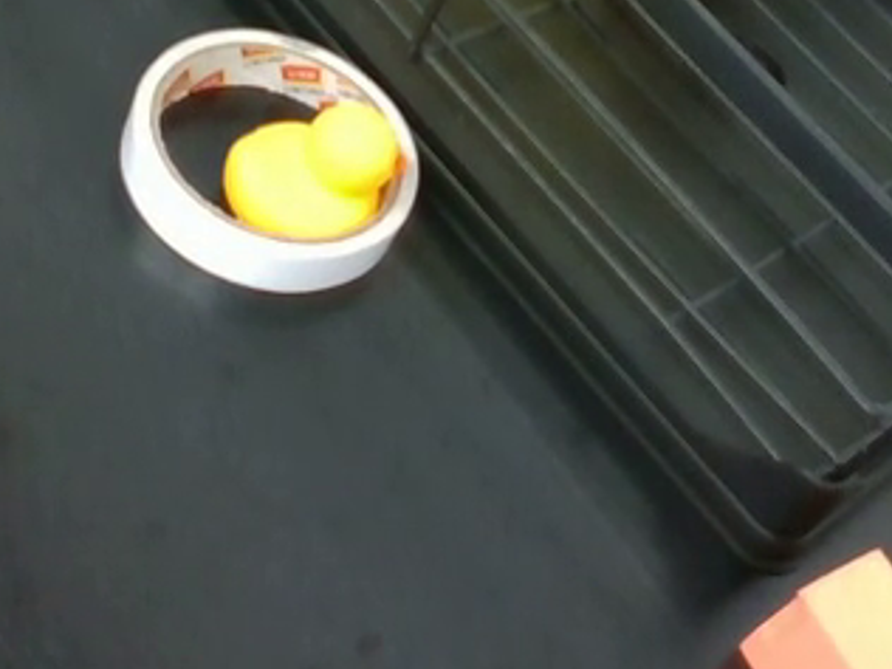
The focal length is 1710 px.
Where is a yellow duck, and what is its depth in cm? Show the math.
Position in the image: (303, 179)
Opposite edges: (226, 201), (400, 153)
Apparent span = √((400 − 226)² + (201 − 153)²) = 180 px
Real span ≈ 5.5 cm
Depth = focal length × real span ÷ apparent span = 1710 × 5.5 ÷ 180 = 52.2 cm
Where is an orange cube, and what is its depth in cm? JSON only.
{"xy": [853, 642], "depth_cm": 49.2}
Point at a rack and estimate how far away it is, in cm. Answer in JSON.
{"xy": [766, 227], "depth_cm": 62.4}
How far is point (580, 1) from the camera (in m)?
0.662
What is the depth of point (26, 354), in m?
0.477
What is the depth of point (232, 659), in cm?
44.6
